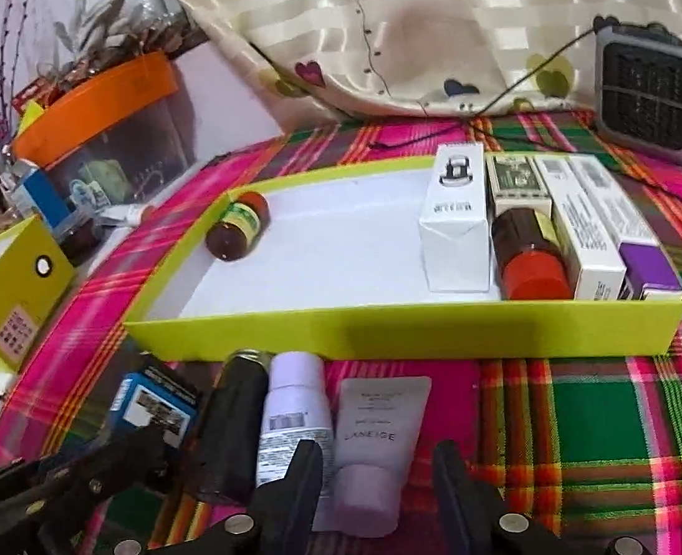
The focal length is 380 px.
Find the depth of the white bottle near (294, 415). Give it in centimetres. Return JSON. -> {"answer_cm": 13.2}
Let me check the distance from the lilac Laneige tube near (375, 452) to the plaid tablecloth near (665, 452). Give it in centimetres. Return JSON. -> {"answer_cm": 11.0}
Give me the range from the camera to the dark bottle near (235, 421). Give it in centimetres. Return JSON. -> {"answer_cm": 13.8}
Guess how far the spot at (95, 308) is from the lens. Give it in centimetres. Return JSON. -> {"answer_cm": 30.5}
